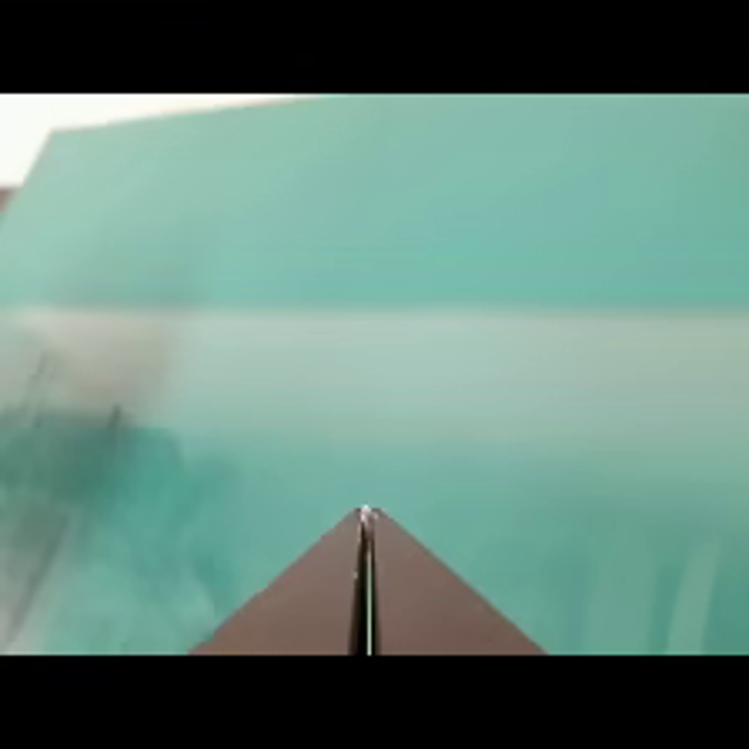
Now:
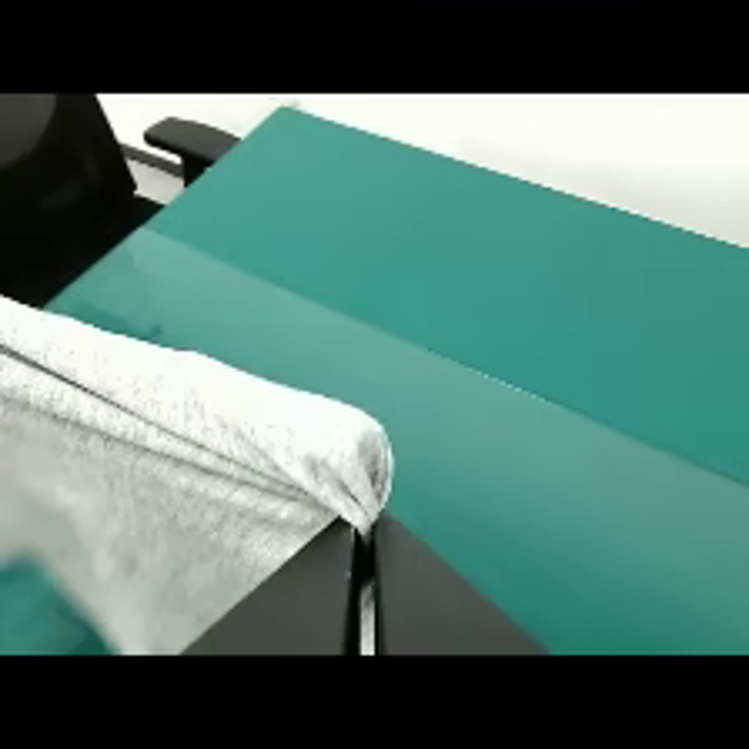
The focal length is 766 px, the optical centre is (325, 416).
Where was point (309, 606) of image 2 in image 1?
on the gripper
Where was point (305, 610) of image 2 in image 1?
on the gripper
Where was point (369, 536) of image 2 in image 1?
on the gripper
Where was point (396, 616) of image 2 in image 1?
on the gripper
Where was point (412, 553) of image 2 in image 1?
on the gripper
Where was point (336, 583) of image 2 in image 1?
on the gripper
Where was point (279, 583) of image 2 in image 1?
on the gripper
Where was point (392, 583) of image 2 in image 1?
on the gripper
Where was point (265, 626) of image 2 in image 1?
on the gripper
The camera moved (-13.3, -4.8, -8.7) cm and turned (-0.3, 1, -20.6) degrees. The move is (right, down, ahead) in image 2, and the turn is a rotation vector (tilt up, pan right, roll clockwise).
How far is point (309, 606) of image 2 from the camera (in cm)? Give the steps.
In image 1: it moves with the camera, so can't triangulate
Depth ≈ 11.7 cm
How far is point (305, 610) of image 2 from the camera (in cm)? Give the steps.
In image 1: it moves with the camera, so can't triangulate
Depth ≈ 11.6 cm
